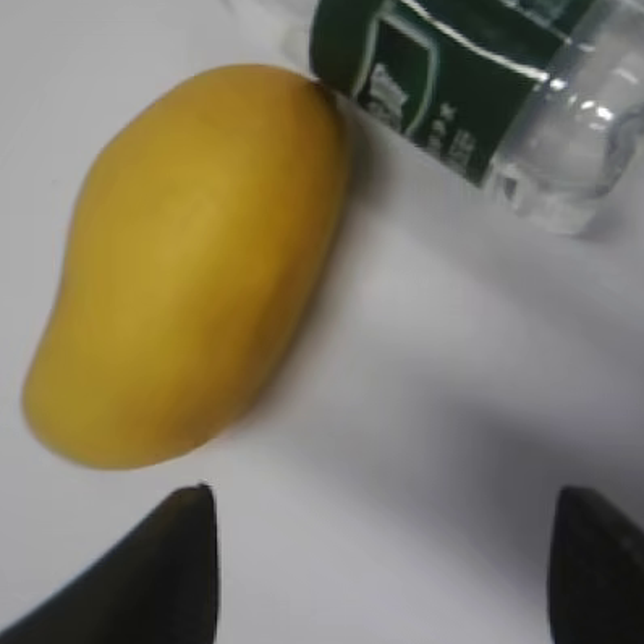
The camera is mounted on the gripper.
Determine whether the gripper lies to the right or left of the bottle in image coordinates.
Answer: left
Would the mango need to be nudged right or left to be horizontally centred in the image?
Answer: right
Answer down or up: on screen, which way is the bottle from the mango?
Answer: up
